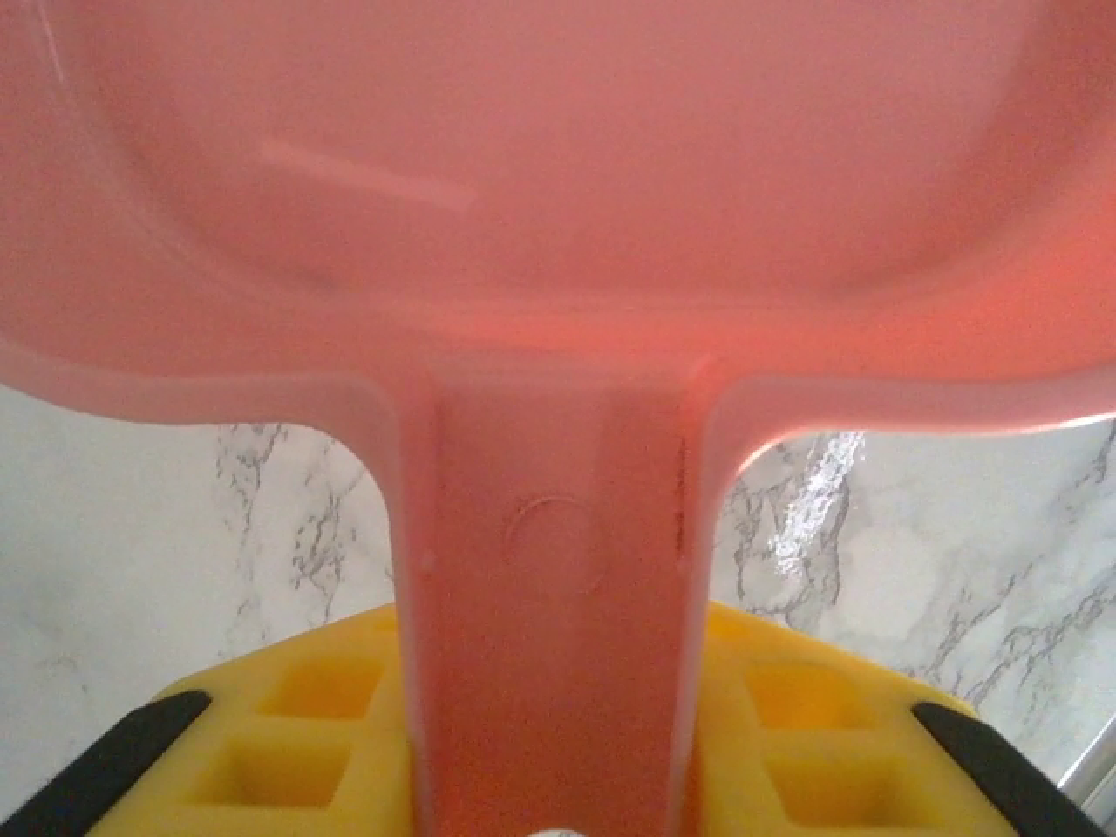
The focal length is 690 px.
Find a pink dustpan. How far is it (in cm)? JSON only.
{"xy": [555, 253], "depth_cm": 8.3}
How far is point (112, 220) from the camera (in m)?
0.08
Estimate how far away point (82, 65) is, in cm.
7.8
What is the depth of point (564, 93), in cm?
7.7
